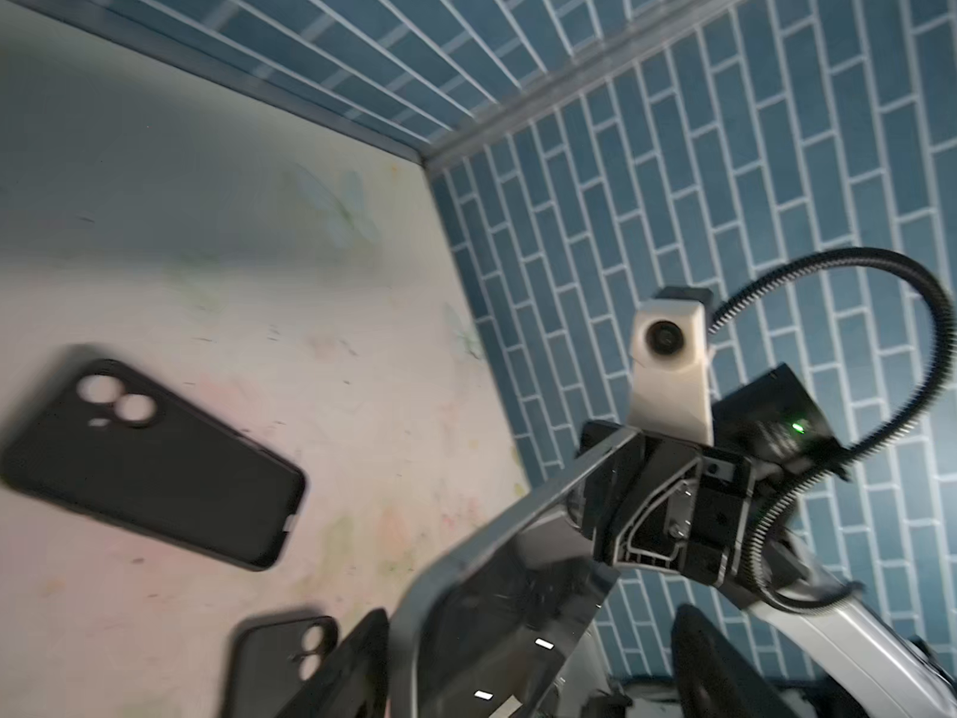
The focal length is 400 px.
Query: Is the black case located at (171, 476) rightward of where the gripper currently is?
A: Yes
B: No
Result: B
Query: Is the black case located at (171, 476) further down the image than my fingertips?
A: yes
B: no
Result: B
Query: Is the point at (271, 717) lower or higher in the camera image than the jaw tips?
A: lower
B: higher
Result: A
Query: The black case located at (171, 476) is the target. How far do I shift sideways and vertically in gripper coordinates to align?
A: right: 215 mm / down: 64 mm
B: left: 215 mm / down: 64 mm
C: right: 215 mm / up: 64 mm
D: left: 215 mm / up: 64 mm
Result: B
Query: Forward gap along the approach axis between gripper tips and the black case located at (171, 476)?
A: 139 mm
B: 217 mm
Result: A
